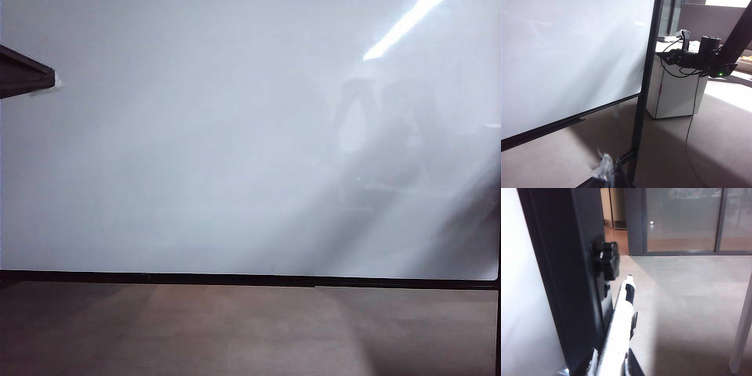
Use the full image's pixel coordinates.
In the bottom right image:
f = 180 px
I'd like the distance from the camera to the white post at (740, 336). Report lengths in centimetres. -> roughly 94.5 centimetres
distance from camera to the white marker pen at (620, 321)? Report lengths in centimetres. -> roughly 11.8 centimetres
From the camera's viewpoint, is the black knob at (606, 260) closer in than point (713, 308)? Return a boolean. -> true
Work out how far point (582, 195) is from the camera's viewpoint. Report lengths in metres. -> roughly 0.081 metres
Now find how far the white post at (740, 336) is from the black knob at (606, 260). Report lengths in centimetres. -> roughly 108.6 centimetres
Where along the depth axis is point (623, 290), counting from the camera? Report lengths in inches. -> roughly 5.9 inches
